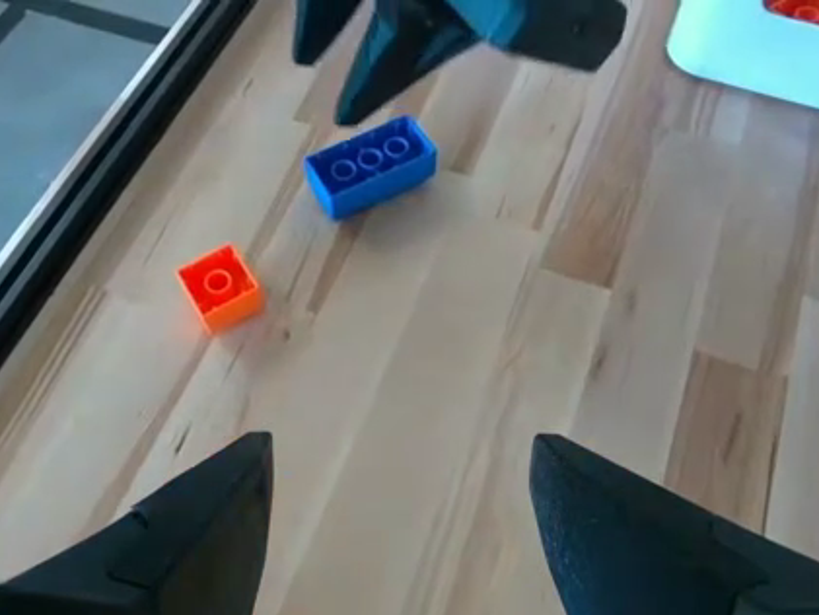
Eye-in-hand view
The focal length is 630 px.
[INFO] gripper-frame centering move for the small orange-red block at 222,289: Left by 77 mm, down by 21 mm
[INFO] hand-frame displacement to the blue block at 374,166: Left by 1 mm, up by 36 mm, forward by 252 mm
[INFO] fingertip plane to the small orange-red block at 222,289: 213 mm
